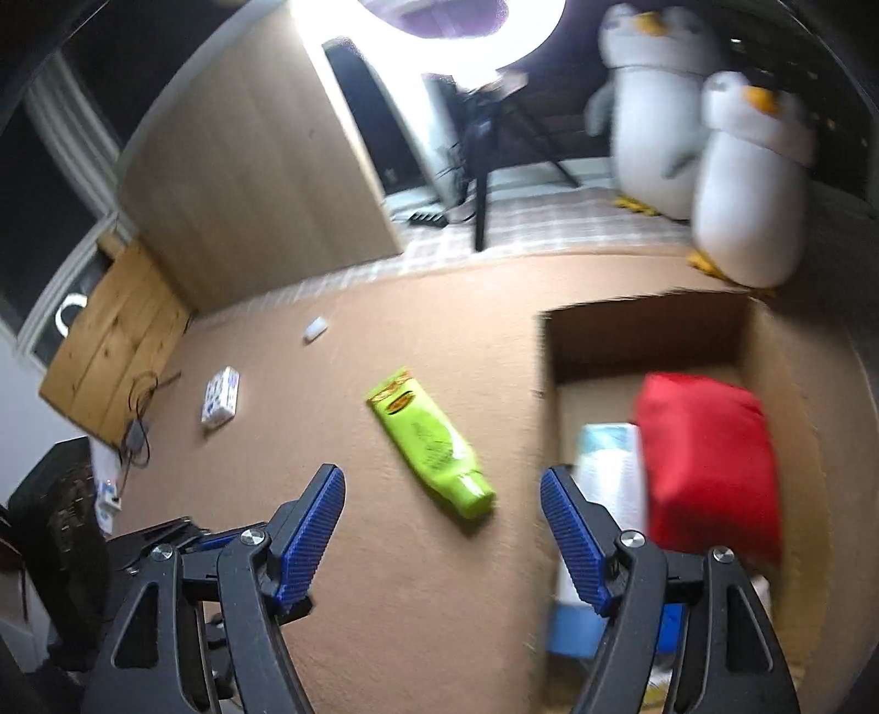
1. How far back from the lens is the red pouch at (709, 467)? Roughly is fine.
13 cm
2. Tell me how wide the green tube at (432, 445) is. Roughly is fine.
4 cm
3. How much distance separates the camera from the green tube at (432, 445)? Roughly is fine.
25 cm
